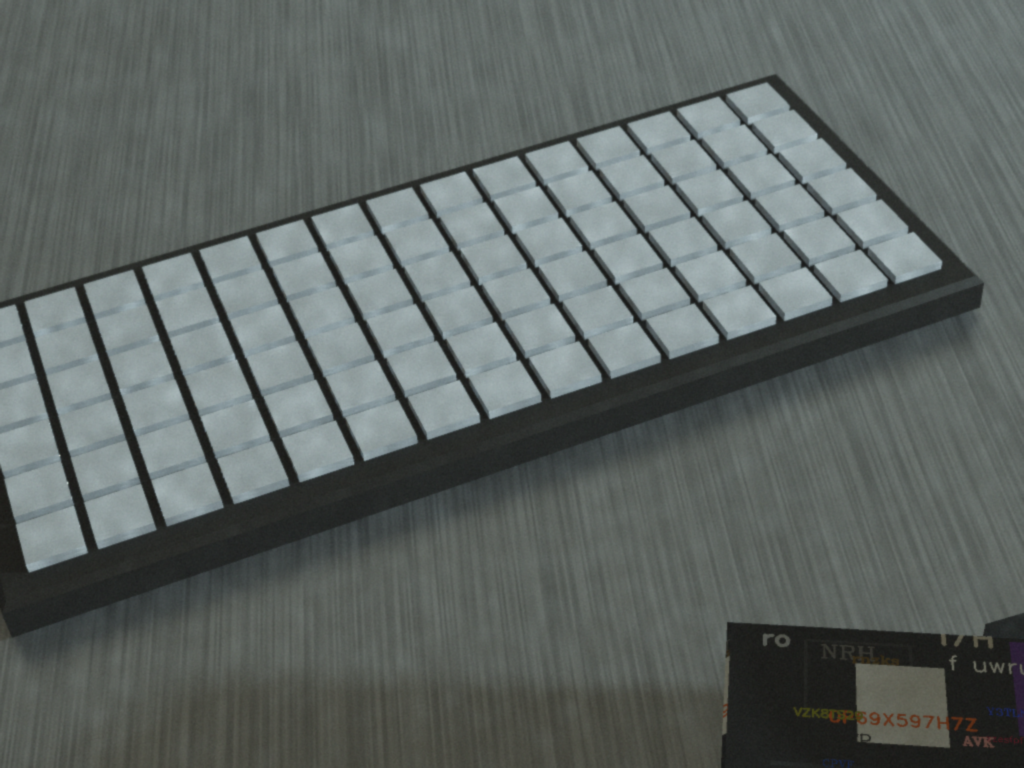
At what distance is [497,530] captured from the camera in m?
0.47

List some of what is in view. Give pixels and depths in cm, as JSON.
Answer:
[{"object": "keyboard", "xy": [437, 338], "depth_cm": 50.7}]

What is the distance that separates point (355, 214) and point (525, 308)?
0.07m

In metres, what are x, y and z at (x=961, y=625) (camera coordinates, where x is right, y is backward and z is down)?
(0.116, -0.433, 0.062)

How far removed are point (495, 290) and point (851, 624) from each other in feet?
0.50

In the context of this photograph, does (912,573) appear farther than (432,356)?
No

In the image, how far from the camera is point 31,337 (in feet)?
1.71

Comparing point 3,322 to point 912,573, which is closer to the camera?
point 912,573

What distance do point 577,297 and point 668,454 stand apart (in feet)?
0.20

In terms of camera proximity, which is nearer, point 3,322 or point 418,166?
point 3,322

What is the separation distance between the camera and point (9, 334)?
51.7 cm

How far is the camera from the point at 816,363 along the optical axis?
1.666ft

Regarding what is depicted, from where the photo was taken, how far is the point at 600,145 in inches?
22.38

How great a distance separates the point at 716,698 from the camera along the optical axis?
421mm

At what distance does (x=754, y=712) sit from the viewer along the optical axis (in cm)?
34.0

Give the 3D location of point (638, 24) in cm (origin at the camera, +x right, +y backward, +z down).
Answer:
(4.9, -65.5, -14.0)

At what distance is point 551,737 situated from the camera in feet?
1.36

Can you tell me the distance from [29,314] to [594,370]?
17.9cm
